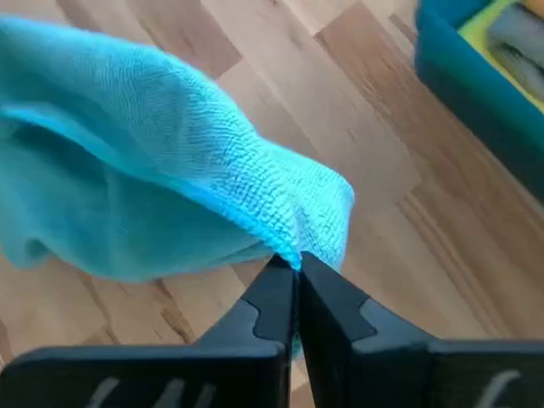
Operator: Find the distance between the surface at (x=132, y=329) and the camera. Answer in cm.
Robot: 24.1 centimetres
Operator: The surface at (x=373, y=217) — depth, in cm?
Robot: 22.8 centimetres
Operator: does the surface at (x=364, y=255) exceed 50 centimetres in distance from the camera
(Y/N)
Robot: N
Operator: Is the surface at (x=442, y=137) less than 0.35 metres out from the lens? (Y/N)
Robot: Y
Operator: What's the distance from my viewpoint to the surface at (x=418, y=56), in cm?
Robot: 21.4 centimetres
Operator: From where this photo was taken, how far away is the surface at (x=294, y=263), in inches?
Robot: 3.7 inches
